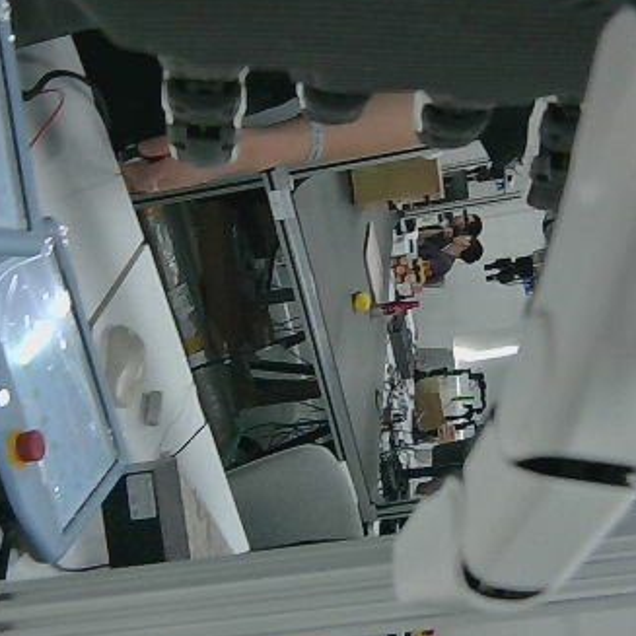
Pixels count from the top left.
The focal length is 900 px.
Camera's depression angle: 13°
